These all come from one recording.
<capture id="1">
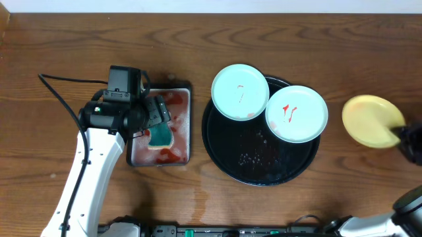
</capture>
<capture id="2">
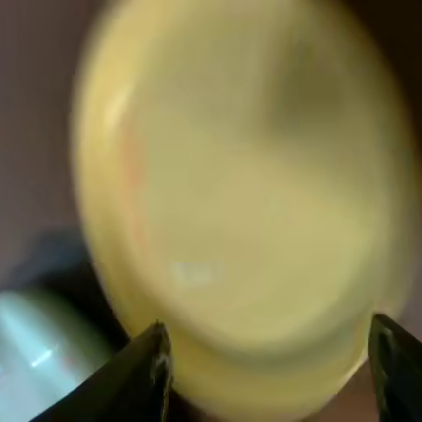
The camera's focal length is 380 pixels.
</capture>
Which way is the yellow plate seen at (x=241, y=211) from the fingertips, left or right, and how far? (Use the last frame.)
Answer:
left 1.0 cm
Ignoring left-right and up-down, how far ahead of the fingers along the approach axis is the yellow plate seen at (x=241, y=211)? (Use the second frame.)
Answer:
9.8 cm
